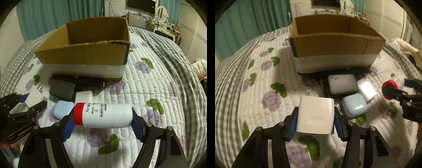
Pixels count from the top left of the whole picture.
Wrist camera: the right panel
* **Euclidean distance the pale blue rounded case at pixel (x=354, y=104) to the white charger block at pixel (x=316, y=115) (cm):** 8
* **the pale blue rounded case at pixel (x=354, y=104) range from camera (cm):** 13
* **nearer item, the white charger block at pixel (x=316, y=115) vs the cardboard box at pixel (x=335, y=47):** white charger block
* **camera-to-pixel (x=376, y=48) distance (cm):** 12
* **farthest of pixel (x=279, y=105) and pixel (x=344, y=133):** pixel (x=279, y=105)
* **depth of pixel (x=312, y=78) (cm):** 18
